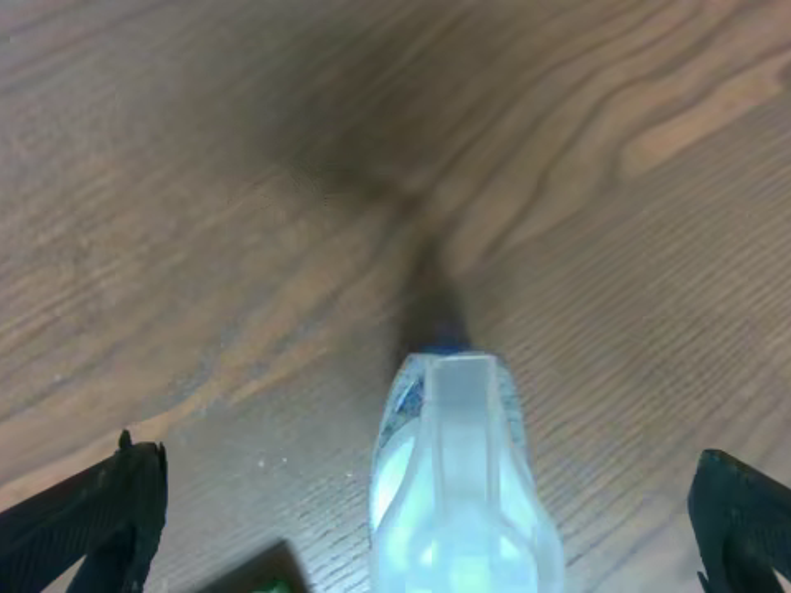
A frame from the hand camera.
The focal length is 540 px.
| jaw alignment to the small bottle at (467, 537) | 0.7cm right, 0.4cm down |
